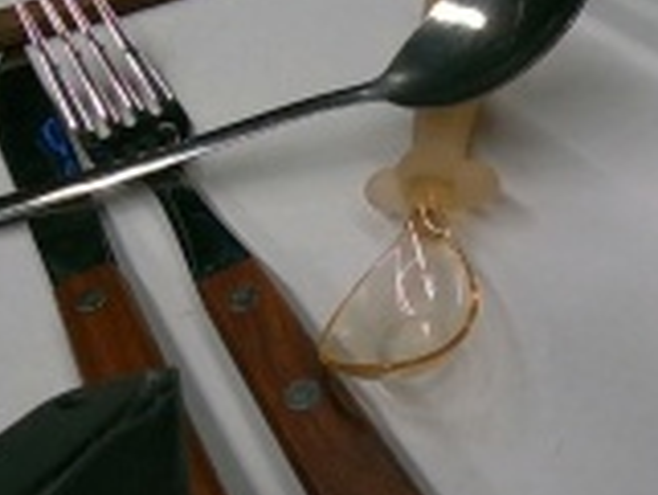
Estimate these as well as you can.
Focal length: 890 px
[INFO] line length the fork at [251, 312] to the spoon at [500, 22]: 7 centimetres
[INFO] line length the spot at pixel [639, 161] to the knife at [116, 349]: 11 centimetres
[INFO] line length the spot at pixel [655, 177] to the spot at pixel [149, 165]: 11 centimetres
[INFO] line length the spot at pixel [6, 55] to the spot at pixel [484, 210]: 14 centimetres
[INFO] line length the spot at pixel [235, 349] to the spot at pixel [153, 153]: 6 centimetres
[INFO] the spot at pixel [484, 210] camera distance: 18 centimetres
